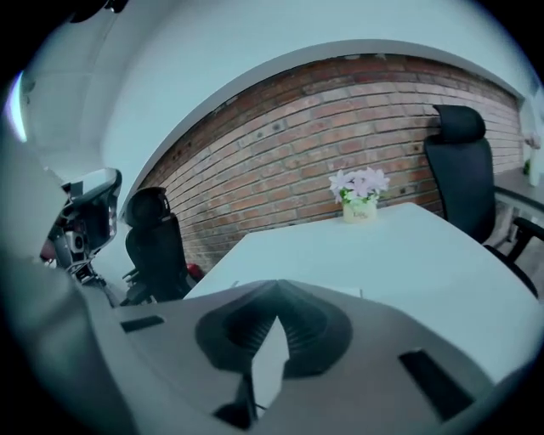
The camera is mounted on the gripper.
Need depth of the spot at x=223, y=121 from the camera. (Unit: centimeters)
55.8 centimeters
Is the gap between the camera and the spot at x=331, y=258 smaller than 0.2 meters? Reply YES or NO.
NO
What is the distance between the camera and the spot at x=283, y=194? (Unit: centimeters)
61.2 centimeters
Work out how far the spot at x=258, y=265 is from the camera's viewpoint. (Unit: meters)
0.385 meters
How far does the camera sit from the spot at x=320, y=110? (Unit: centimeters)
43.6 centimeters
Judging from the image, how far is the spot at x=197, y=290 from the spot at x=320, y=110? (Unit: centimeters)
81.7 centimeters
